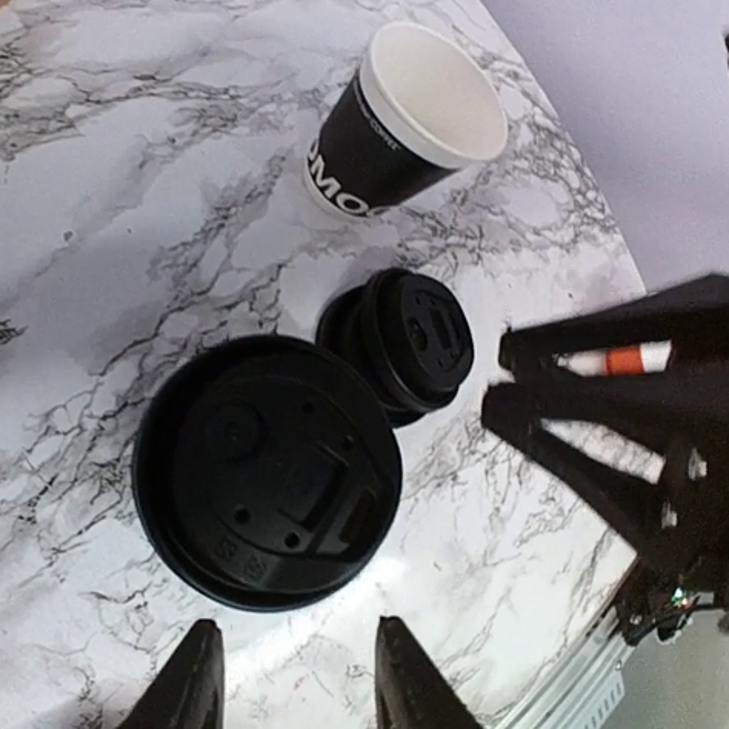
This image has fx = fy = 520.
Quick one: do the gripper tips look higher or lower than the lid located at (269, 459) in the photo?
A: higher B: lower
B
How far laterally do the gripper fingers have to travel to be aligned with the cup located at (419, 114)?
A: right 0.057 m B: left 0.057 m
A
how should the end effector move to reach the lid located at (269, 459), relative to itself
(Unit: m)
Left 0.008 m, then up 0.002 m, then forward 0.062 m
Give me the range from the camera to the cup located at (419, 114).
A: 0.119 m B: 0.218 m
B
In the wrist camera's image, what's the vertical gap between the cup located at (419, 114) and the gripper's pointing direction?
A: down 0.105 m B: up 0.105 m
B
